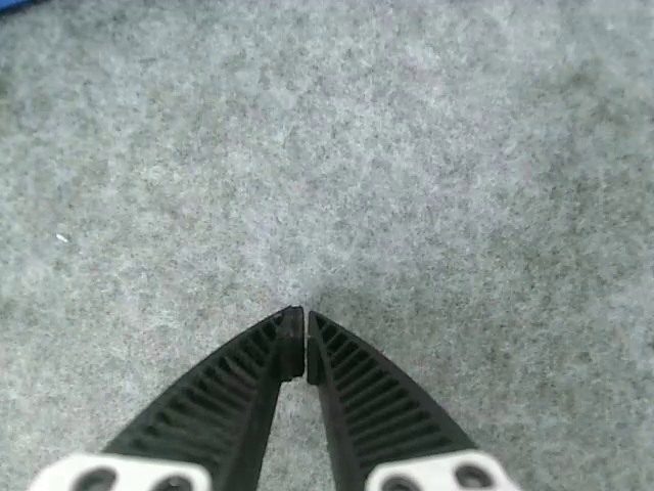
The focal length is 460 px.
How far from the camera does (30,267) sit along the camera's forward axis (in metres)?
0.138

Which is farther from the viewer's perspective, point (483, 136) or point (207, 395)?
point (483, 136)

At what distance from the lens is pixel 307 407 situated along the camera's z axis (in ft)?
0.439

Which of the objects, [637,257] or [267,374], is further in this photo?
[637,257]

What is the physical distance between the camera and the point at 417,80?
0.463 ft

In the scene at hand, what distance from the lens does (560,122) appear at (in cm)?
13.9

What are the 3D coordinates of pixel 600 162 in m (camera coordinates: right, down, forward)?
(0.078, -0.025, 0.138)

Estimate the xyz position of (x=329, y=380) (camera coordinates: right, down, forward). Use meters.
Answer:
(-0.002, 0.029, 0.099)

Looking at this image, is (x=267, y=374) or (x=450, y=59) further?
(x=450, y=59)

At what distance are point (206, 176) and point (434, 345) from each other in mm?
84

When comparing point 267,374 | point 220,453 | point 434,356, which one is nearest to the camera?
point 220,453

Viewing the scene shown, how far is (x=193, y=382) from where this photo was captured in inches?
3.76

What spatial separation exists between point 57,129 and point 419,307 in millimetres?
122

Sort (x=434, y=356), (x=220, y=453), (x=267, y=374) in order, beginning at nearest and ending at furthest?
(x=220, y=453) → (x=267, y=374) → (x=434, y=356)

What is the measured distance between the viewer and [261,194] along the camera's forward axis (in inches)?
5.46

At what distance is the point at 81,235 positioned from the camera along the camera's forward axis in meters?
0.138

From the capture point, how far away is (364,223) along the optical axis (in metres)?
0.138

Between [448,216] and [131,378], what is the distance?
0.343 ft

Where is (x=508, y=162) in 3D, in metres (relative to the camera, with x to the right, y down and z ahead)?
(0.051, -0.025, 0.139)

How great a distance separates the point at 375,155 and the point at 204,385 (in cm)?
8.1

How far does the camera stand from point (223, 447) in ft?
0.260

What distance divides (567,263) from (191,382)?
0.108 metres

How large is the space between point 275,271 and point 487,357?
2.64 inches
